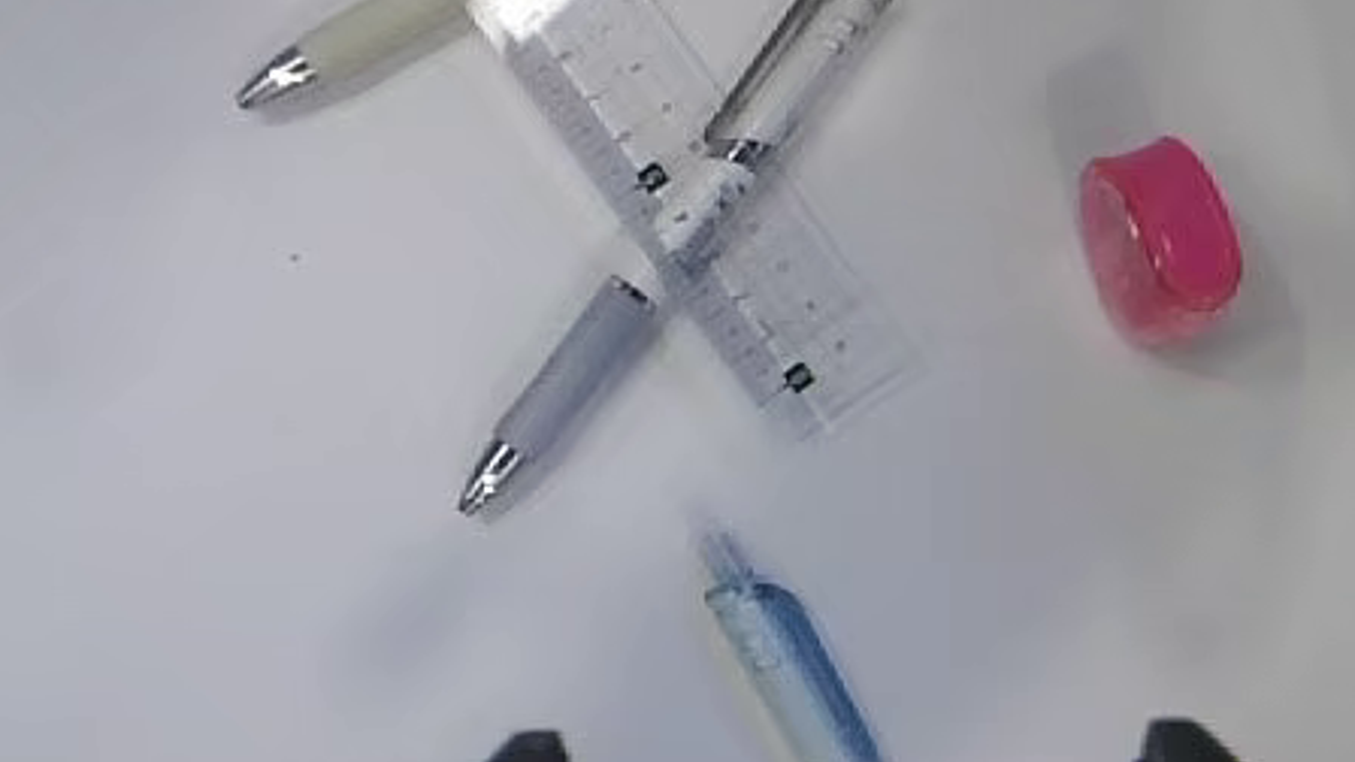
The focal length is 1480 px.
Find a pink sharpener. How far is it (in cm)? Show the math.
Pixel: (1159, 228)
Endpoints: (1132, 151), (1190, 335)
Apparent size = √((1190 - 1132)² + (335 - 151)²) = 193 px
Actual size ≈ 3.8 cm
Distance = focal length × actual size / apparent size = 1480 × 3.8 / 193 = 29.1 cm
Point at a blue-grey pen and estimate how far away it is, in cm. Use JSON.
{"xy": [763, 618], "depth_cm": 29.4}
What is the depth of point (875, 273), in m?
0.31
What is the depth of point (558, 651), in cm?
29.8
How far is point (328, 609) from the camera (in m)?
0.29
